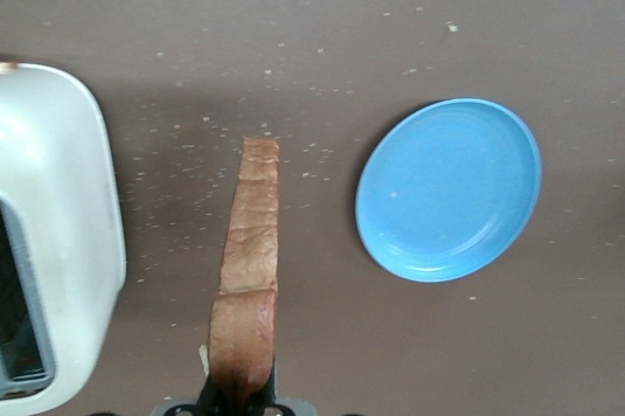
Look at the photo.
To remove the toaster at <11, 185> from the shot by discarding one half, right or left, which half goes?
left

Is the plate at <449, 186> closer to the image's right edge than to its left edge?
yes

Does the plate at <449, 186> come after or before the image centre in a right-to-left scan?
before

